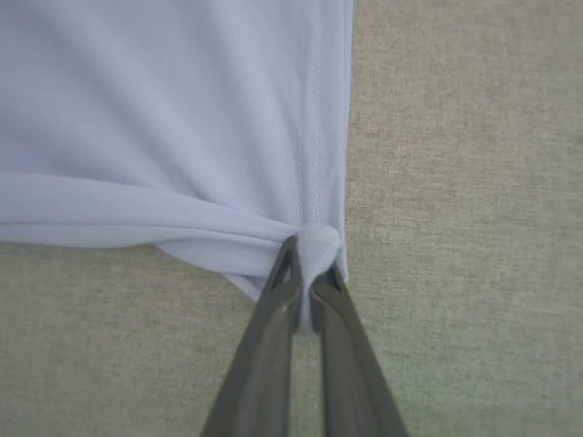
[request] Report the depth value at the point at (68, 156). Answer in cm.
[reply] 11.9 centimeters
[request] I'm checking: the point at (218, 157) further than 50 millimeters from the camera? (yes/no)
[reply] yes
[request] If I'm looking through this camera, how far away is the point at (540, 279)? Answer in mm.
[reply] 100 millimeters
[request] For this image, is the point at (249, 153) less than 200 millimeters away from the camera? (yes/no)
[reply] yes
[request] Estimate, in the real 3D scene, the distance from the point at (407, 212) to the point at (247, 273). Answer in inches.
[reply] 2.4 inches
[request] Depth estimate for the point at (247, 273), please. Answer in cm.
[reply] 10.6 centimeters
